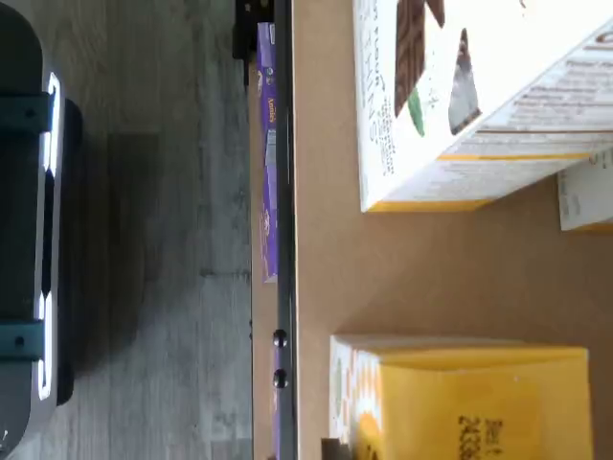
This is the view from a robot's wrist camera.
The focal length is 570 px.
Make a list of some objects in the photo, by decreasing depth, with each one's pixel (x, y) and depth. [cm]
purple box: [265, 51], 74.4 cm
white cardboard box: [585, 188], 25.0 cm
white cardboard box: [465, 103], 13.9 cm

